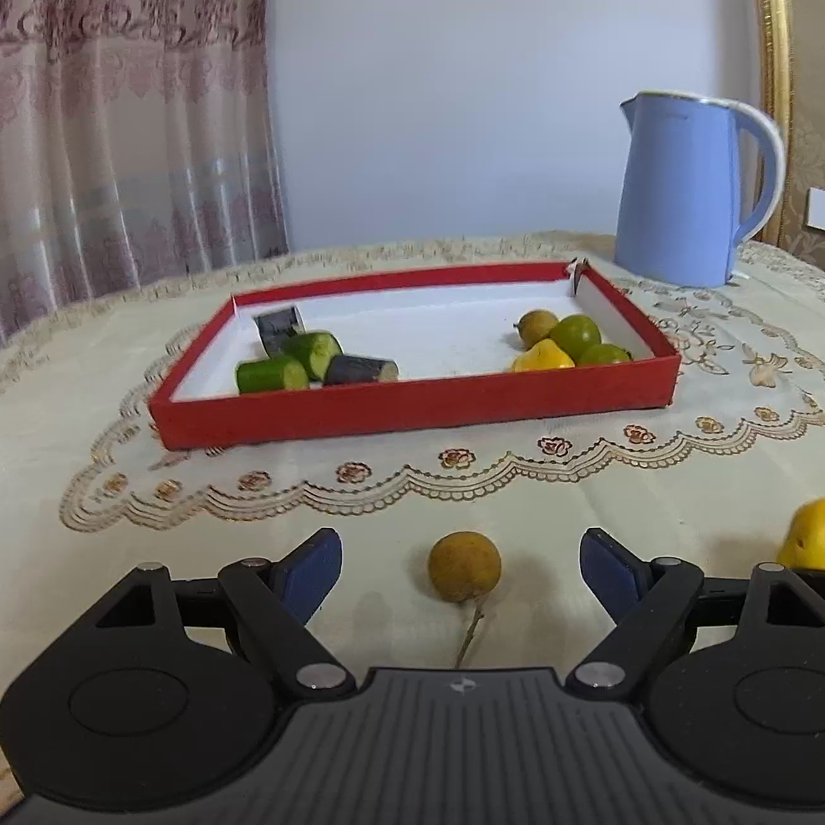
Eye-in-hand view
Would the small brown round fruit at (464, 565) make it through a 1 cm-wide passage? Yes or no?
no
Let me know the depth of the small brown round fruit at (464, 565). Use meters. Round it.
0.16 m
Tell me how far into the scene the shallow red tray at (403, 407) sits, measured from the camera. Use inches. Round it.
10 in
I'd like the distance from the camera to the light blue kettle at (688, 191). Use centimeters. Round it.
44 cm
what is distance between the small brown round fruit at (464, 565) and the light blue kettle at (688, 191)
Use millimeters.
485 mm
